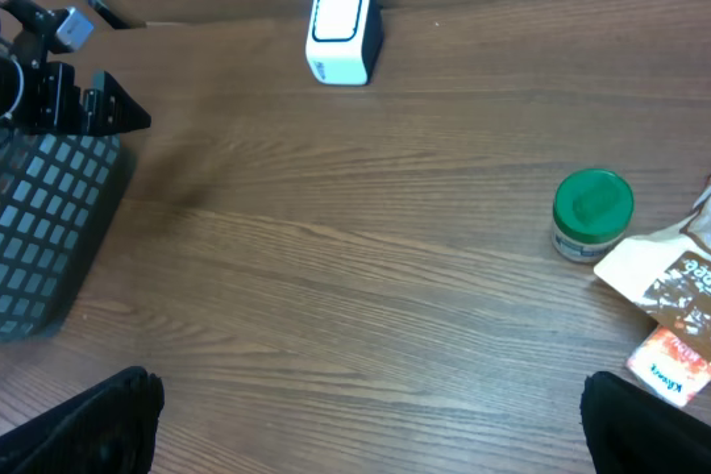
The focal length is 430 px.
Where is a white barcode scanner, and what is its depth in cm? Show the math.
Pixel: (346, 24)
Edge pixels: (307, 42), (381, 42)
Apparent size = 381 − 307 = 74 px
Real size ≈ 10.6 cm
Distance = focal length × real size ÷ apparent size = 430 × 10.6 ÷ 74 = 61.6 cm
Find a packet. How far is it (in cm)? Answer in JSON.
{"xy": [709, 274], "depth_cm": 34.6}
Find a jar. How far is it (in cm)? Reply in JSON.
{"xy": [595, 199], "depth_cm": 37.6}
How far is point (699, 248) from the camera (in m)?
0.358
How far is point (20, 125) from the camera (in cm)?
42.7
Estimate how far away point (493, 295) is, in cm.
45.6
